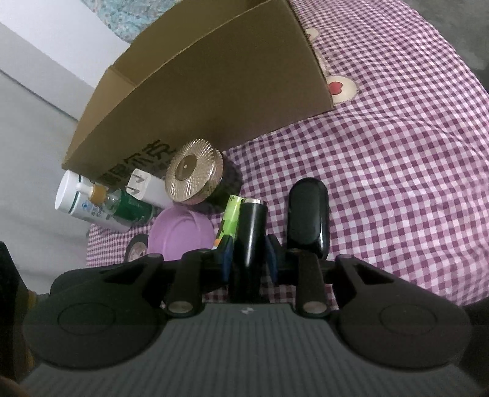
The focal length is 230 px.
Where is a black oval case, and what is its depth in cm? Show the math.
Location: (309, 214)
Edges: (287, 218), (329, 218)
Size in pixels = 329 - 287 = 42 px
Physical size ≈ 2.8 cm
Depth = focal length × physical size / size in pixels = 230 × 2.8 / 42 = 15.3 cm
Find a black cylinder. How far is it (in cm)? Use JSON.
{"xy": [251, 226], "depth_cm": 13.8}
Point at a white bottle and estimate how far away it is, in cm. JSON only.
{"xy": [79, 202], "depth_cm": 21.7}
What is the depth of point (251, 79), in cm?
14.9
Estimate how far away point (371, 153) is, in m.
0.151
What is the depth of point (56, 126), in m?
0.911
